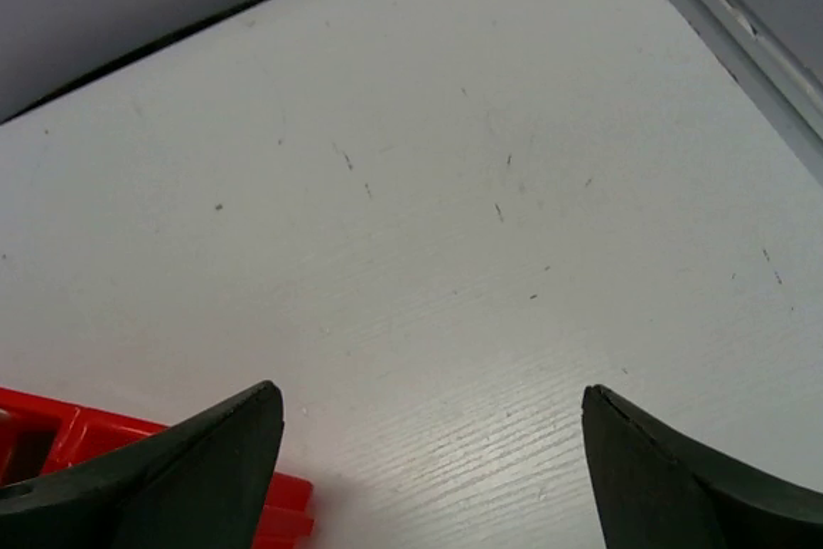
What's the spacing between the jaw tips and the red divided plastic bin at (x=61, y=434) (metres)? About 0.264 m
